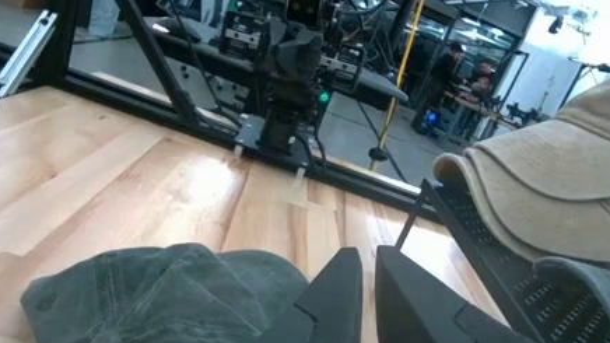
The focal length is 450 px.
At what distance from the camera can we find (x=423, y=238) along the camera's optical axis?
0.703 metres

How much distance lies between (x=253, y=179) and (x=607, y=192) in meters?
0.458

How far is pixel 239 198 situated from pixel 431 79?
497.7cm

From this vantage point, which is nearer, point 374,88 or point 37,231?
point 37,231

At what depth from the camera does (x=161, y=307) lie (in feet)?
0.881

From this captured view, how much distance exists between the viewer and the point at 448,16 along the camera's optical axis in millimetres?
4997

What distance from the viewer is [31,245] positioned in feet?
1.210

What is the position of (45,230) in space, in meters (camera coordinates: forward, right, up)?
(0.394, -0.220, -0.050)

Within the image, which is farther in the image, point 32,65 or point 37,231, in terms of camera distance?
point 32,65

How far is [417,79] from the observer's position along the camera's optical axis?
5.259 metres

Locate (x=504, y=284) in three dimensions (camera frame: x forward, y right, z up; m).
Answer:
(0.278, 0.126, -0.072)

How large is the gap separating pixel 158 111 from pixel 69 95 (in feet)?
0.430

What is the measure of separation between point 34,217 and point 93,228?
4.7cm

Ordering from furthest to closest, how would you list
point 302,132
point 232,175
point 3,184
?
point 302,132, point 232,175, point 3,184

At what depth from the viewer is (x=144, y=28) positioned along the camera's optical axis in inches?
27.38

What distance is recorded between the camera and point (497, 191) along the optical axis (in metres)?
0.341

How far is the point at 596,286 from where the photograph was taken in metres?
0.219

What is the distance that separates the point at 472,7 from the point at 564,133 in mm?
5247

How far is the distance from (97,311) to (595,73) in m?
5.425

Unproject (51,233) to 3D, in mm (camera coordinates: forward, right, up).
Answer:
(393, -215, -53)

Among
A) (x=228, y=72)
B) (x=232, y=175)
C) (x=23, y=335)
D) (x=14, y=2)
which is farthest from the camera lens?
(x=14, y=2)

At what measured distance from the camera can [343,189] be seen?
0.776 m
